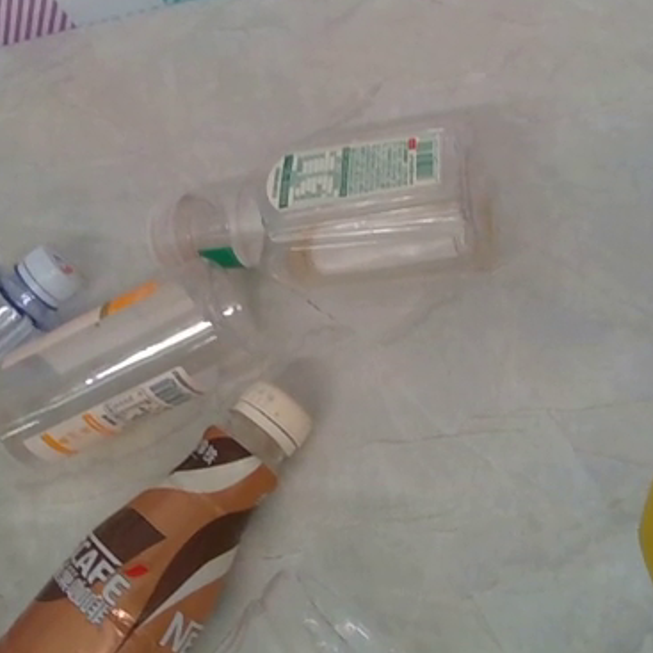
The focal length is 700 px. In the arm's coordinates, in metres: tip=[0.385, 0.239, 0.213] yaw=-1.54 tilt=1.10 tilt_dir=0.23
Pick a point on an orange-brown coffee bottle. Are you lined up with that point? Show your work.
Orange-brown coffee bottle: pixel (128, 604)
Spot straight below the gripper: (496, 641)
Offset right in the picture ≈ -0.119 m
Offset up in the picture ≈ 0.012 m
Picture right, in the arm's axes = (cos(yaw), sin(yaw)) = (cos(-1.54), sin(-1.54)) = (0.031, -1.000)
Picture up, in the arm's axes = (-sin(yaw), cos(yaw)) = (1.000, 0.031)
Move = offset right × picture right + offset up × picture up = -0.119 × (0.031, -1.000) + 0.012 × (1.000, 0.031) = (0.008, 0.119) m
Target = tip + move = (0.385, 0.239) + (0.008, 0.119) = (0.393, 0.358) m
Length of the move = √(0.008² + 0.119²) = 0.119 m
Lined up (within 0.02 m)? 0.119 ≥ 0.02, so no
